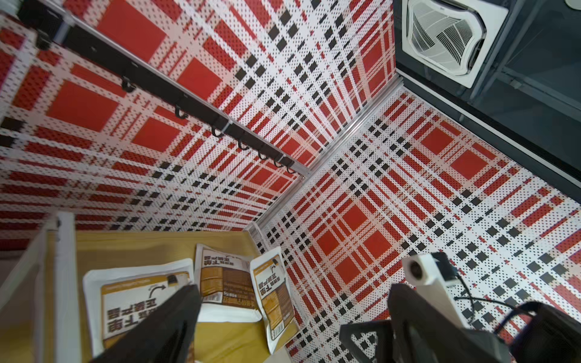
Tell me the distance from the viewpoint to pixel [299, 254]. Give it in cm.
I'd estimate 84 centimeters.
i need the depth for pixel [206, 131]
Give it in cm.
Somewhere near 49 centimeters.
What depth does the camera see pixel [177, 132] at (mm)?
Maybe 450 millimeters.
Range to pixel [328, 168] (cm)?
It's 86 centimeters away.
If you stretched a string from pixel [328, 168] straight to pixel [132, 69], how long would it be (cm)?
approx 69 centimeters
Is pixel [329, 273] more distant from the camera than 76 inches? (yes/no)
No
